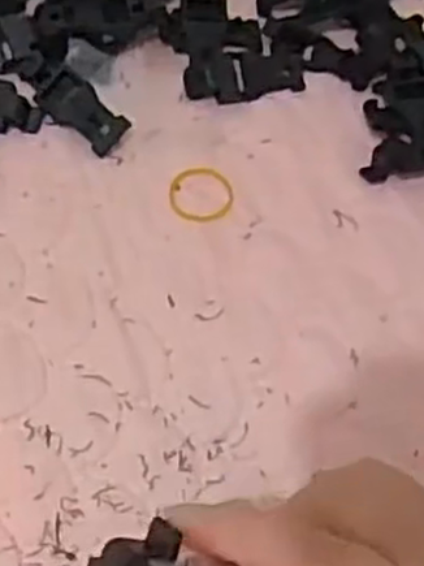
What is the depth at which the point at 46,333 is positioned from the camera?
36.5 centimetres

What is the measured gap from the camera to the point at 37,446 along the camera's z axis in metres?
0.337

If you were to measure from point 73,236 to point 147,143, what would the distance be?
0.061 m

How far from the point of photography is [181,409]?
355 millimetres

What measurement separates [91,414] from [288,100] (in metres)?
0.186

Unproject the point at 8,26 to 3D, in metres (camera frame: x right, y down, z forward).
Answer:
(-0.092, -0.115, 0.432)

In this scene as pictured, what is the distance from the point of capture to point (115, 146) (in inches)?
16.67

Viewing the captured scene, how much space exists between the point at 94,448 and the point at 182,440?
33 mm

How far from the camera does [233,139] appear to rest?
43.2cm

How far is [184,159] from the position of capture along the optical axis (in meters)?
0.422

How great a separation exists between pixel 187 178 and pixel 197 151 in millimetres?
17

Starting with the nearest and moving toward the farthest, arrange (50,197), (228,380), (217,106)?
(228,380), (50,197), (217,106)

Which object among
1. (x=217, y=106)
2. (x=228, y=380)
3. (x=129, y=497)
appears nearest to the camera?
(x=129, y=497)

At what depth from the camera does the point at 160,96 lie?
17.52 inches

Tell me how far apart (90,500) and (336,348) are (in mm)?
117

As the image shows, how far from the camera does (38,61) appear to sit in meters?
0.429

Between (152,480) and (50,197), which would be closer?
(152,480)

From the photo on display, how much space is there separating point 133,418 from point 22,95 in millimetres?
164

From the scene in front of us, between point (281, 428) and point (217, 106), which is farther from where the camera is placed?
point (217, 106)

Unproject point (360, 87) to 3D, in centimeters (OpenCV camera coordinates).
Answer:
(7.1, -9.2, 46.4)

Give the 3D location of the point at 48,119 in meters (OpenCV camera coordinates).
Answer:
(-0.074, -0.073, 0.427)

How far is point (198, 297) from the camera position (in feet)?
1.255
